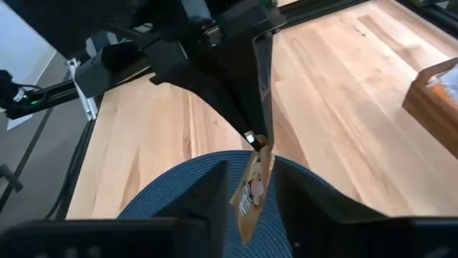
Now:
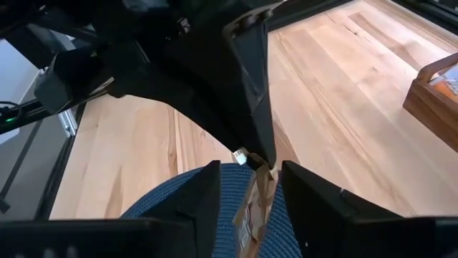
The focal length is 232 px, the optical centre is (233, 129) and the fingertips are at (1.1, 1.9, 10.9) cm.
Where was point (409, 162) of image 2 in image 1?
[403, 156]
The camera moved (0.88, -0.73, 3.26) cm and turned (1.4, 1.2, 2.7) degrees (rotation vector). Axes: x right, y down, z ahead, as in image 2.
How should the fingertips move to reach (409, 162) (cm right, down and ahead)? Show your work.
Match in image 1: (403, 156)
Lens distortion: small
Without the rotation = (403, 156) rotated by (-1.4, -1.2, -2.7) degrees = (397, 153)
Shift in x = 397 - 409 = -12 px
Pixels from centre = 397 - 233 = 164 px
Depth = (focal length * move right - pixels from centre * move ahead) / shift = (232 * 0.88 - 164 * 3.26) / (-12) = (204.16 - 534.64) / (-12) = -330.48 / (-12) = 27.5 cm
Right of the camera: about 21.2 cm
Down from the camera: about 3.9 cm
Offset = (right, down, depth) - fingertips = (21.2, 3.9, 27.5) - (1.1, 1.9, 10.9) = (20.1, 2.0, 16.6) cm
Between the fingers? no
